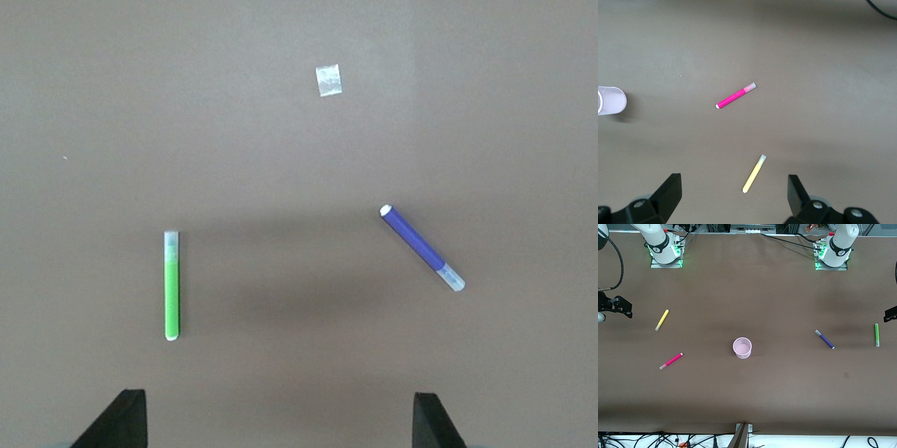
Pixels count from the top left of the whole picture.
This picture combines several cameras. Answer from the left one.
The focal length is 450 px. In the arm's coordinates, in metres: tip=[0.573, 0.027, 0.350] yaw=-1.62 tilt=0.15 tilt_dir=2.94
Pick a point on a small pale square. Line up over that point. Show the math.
Small pale square: at (328, 82)
Going straight down, the gripper lands at: (307, 211)
Gap right in the picture ≈ 0.025 m
Gap up in the picture ≈ 0.139 m
Picture right, in the arm's axes = (cos(yaw), sin(yaw)) = (cos(-1.62), sin(-1.62)) = (-0.049, -0.999)
Picture up, in the arm's axes = (-sin(yaw), cos(yaw)) = (0.999, -0.049)
Move = gap right · picture right + gap up · picture up = 0.025 · (-0.049, -0.999) + 0.139 · (0.999, -0.049) = (0.138, -0.032) m
Goal = tip + move = (0.573, 0.027) + (0.138, -0.032) = (0.711, -0.005) m
Distance to move = √(0.138² + (-0.032)²) = 0.142 m
Lined up to begin with (within 0.02 m)? 0.142 ≥ 0.02, so no
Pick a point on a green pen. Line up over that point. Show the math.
Green pen: at (171, 285)
Going straight down, the gripper lands at: (307, 211)
Gap right in the picture ≈ -0.161 m
Gap up in the picture ≈ -0.083 m
Picture right, in the arm's axes = (cos(yaw), sin(yaw)) = (cos(-1.62), sin(-1.62)) = (-0.049, -0.999)
Picture up, in the arm's axes = (-sin(yaw), cos(yaw)) = (0.999, -0.049)
Move = gap right · picture right + gap up · picture up = -0.161 · (-0.049, -0.999) + (-0.083) · (0.999, -0.049) = (-0.075, 0.165) m
Goal = tip + move = (0.573, 0.027) + (-0.075, 0.165) = (0.498, 0.192) m
Distance to move = √((-0.075)² + 0.165²) = 0.181 m
Lined up to begin with (within 0.02 m)? 0.181 ≥ 0.02, so no
